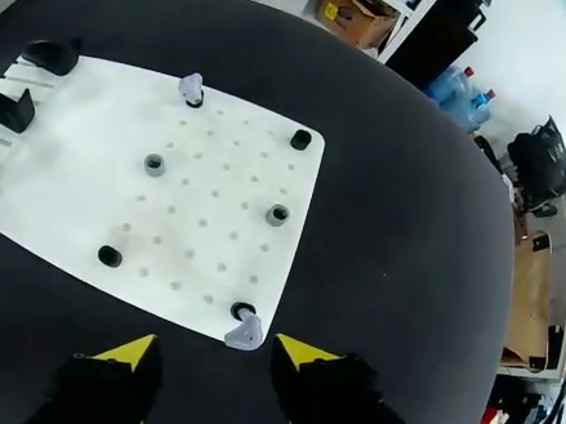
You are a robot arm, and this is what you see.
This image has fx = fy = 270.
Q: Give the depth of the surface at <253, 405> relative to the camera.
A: 13.7cm
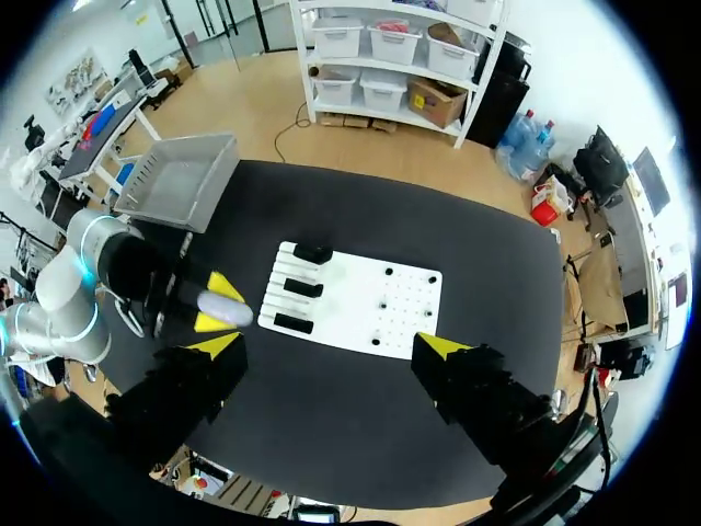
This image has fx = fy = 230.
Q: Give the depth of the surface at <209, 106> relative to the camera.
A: 185.3cm
